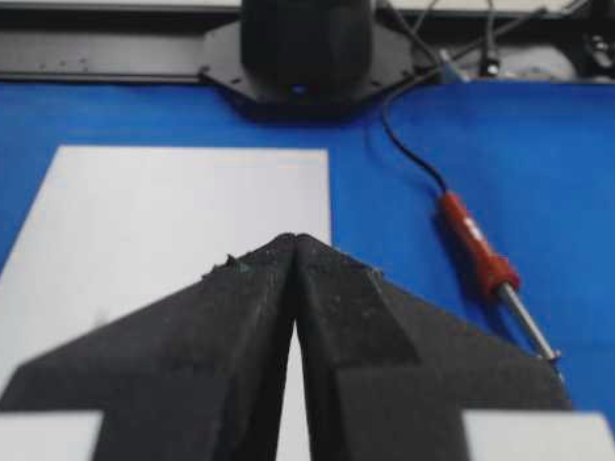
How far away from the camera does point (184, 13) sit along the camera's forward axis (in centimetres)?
88.3

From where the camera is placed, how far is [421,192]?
64.3 centimetres

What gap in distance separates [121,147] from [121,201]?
82 mm

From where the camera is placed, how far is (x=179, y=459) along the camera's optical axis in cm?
6.7

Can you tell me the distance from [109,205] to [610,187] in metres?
0.382

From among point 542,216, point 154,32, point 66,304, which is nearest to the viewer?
point 66,304

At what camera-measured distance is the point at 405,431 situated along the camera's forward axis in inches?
2.81

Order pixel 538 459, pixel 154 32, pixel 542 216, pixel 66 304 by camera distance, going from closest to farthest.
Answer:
pixel 538 459 < pixel 66 304 < pixel 542 216 < pixel 154 32

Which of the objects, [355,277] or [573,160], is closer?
[355,277]

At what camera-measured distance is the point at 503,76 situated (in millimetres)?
802

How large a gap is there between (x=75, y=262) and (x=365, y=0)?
336mm

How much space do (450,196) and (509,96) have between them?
212 millimetres

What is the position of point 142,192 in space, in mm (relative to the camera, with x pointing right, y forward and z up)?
(-125, 632, 29)

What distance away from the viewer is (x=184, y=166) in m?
0.666

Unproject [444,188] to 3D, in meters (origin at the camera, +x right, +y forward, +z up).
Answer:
(0.101, 0.616, 0.031)

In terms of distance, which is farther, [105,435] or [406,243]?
[406,243]

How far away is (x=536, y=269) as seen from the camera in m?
0.563

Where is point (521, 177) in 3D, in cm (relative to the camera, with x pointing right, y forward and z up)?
(16.7, 65.9, 4.1)

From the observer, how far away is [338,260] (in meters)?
0.139

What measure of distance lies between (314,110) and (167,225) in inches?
7.75

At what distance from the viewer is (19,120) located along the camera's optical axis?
727 mm

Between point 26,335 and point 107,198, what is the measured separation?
15.4 centimetres

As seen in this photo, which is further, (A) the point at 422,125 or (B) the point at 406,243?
(A) the point at 422,125
